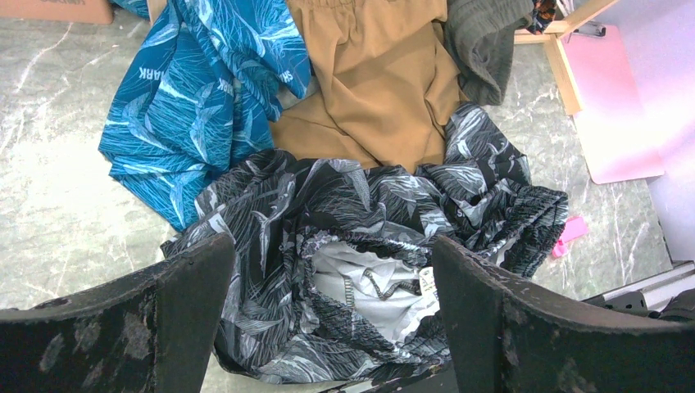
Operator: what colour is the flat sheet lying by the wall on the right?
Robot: pink
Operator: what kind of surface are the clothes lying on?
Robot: they're on a pale grey, marble-look surface.
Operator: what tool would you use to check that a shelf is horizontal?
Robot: a spirit level
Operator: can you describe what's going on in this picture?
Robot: several crumpled pieces of clothing are spread out in front of a dark two-fingered gripper. there's a blue patterned one, a plain brown one, a black and grey leafy one and a dark grey one near the top. a wooden frame and a flat pink sheet are off to the right.
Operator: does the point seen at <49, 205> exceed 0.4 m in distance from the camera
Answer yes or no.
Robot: No.
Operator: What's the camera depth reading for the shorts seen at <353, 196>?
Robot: 0.346 m.
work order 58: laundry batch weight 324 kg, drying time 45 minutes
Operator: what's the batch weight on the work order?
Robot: 324 kg
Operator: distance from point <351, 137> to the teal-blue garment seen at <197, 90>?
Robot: 0.162 m.
